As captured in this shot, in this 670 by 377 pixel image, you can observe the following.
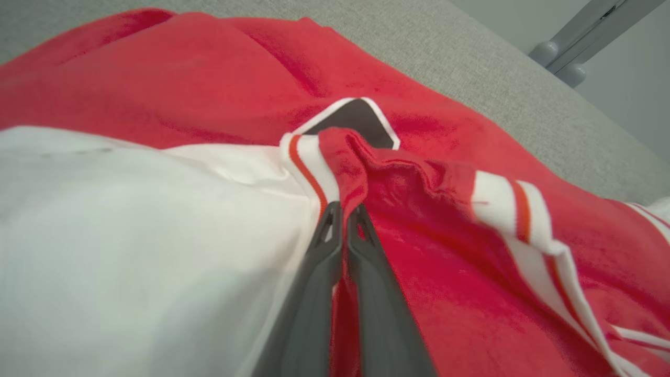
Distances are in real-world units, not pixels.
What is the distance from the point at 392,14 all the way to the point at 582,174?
19.3 cm

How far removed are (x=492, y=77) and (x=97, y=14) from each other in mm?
289

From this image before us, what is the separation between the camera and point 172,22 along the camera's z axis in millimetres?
160

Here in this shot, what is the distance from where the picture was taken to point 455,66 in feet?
0.664

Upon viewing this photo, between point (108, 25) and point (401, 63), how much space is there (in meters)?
0.194

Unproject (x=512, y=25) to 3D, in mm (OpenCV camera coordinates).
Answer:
(329, -298, 462)

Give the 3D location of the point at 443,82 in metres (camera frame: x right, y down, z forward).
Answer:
(0.081, -0.077, 0.189)

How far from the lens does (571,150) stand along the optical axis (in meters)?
0.192

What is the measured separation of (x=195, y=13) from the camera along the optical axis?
168 millimetres

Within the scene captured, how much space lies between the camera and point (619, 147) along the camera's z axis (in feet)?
0.696

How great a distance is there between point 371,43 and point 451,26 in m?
0.093

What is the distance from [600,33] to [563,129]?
1.244 feet

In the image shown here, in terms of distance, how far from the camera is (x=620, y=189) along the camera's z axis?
0.185 m

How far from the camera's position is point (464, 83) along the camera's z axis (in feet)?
0.642

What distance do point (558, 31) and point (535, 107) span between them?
38.0cm

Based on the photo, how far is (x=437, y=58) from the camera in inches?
7.95

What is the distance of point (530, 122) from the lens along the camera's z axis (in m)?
0.194

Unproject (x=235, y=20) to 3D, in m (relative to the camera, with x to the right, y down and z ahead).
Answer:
(-0.066, -0.112, 0.171)
